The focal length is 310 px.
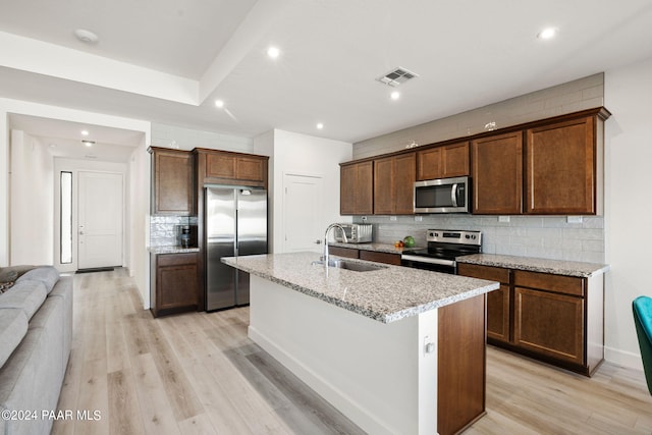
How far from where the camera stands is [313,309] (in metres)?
2.39

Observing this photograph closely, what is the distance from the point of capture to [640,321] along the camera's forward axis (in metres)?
1.42

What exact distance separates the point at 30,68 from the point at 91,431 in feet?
10.3

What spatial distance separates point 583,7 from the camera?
6.63ft

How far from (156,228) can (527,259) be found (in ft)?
15.8

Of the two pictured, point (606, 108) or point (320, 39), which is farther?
point (606, 108)

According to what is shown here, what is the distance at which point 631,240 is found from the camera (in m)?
2.77

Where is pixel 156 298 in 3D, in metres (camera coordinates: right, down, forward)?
(-2.20, 1.06, 4.03)

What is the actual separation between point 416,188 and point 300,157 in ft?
6.47

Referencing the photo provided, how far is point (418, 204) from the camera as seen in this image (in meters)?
4.20

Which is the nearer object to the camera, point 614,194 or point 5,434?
point 5,434

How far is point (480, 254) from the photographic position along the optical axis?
3691mm

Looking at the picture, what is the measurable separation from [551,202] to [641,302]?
1.68 metres

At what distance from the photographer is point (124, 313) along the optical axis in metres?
4.25

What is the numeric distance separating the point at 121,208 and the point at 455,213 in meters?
7.83

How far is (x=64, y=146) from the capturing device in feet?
19.1

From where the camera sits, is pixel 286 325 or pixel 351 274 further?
pixel 286 325

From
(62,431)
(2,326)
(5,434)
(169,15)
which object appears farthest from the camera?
(169,15)

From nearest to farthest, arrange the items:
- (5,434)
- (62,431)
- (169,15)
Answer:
(5,434)
(62,431)
(169,15)

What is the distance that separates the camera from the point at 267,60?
2.68m

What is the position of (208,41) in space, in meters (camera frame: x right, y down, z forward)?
(-1.11, -1.66, 2.93)

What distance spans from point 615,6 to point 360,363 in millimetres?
2841

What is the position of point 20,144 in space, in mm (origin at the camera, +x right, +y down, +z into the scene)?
(-4283, -1030, 4359)
